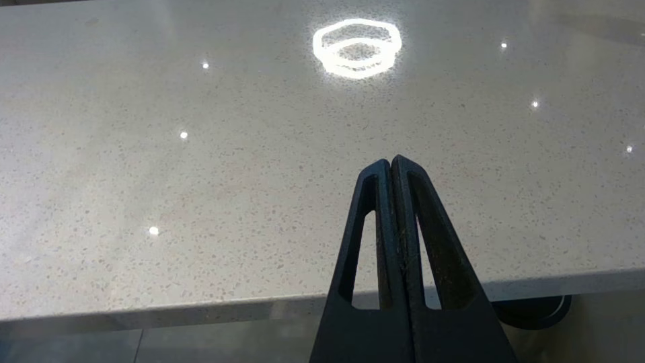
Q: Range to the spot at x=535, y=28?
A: 580 mm
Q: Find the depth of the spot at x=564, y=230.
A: 357 mm
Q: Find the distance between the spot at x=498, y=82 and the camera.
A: 505 mm
